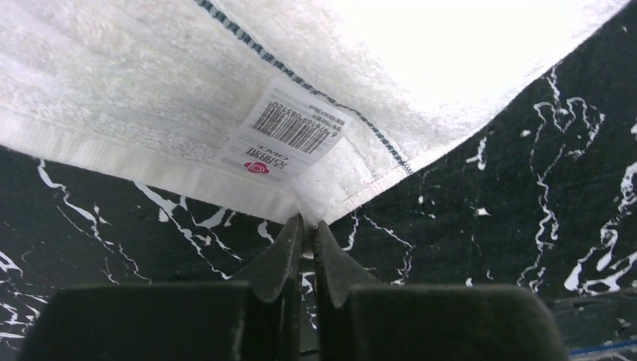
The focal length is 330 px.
(1) How far should the jaws open to grab the barcode label? Tell me briefly.
Solution: Around 3.3 cm, I'd say.
(2) Could you estimate how far the cream towel is from the camera? Tell me briefly.
Solution: 10.9 cm, roughly.
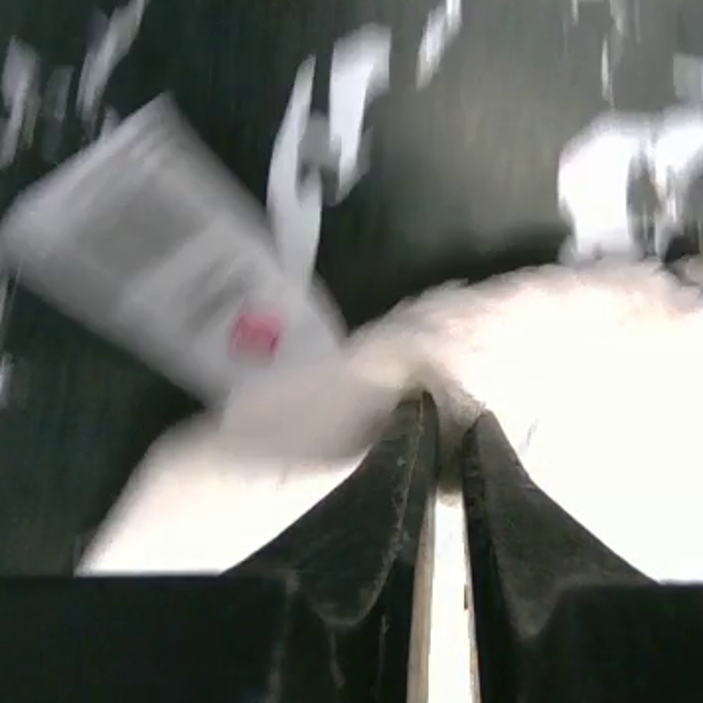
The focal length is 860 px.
(3) How far should the jaws open to grab the printed label? Tell me briefly.
Solution: Around 4.7 cm, I'd say.
(4) Could you estimate how far the printed label is from the camera? Tell me briefly.
Solution: 13.3 cm, roughly.
